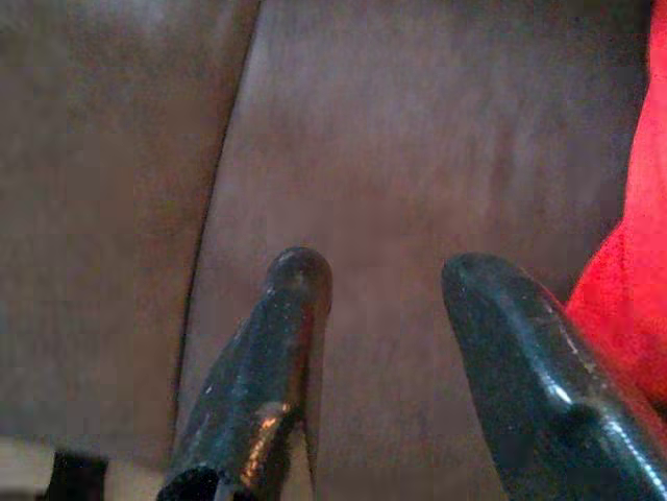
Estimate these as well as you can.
Prompt: Can you tell how far the spot at pixel column 164, row 410 is from the camera? Reply in plain English.
Response: The spot at pixel column 164, row 410 lies at roughly 28.8 cm from the camera.

Prompt: Where along the depth axis is the spot at pixel column 352, row 472, counting from the camera? Reply in plain English.
Response: The image puts the spot at pixel column 352, row 472 at a depth of 27.0 cm.

Prompt: Which has more distance from the camera: the spot at pixel column 411, row 339 or the spot at pixel column 450, row 278? Reply in plain English.
Response: Of the spot at pixel column 450, row 278 and the spot at pixel column 411, row 339, the one sitting further away is the spot at pixel column 411, row 339.

Prompt: Say how far the spot at pixel column 593, row 164 is from the spot at pixel column 450, row 278. Reply in plain English.
Response: The estimated distance from the spot at pixel column 450, row 278 to the spot at pixel column 593, row 164 is 22.4 cm.

Prompt: Determine the distance from the spot at pixel column 411, row 339 to the spot at pixel column 552, row 68. Reply in plain English.
Response: The spot at pixel column 411, row 339 and the spot at pixel column 552, row 68 sit about 20.2 cm from each other.

Prompt: Please report the distance between the lens and the spot at pixel column 326, row 108. Reply in plain English.
Response: In this image, the depth of the spot at pixel column 326, row 108 is roughly 28.1 cm.

Prompt: The spot at pixel column 593, row 164 is how far from the camera? Reply in plain English.
Response: The camera sees the spot at pixel column 593, row 164 at a depth of 26.1 cm.

